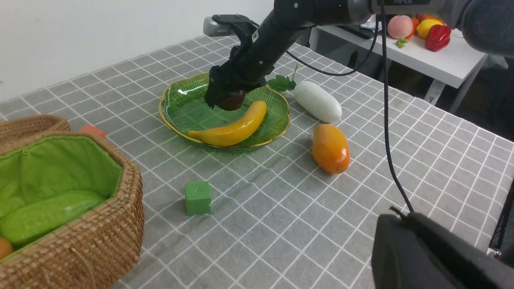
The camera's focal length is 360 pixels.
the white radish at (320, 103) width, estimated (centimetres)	5.5
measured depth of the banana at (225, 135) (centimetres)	62.2
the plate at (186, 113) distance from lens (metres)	0.705
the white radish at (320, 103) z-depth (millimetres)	747
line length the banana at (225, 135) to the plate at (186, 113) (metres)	0.126
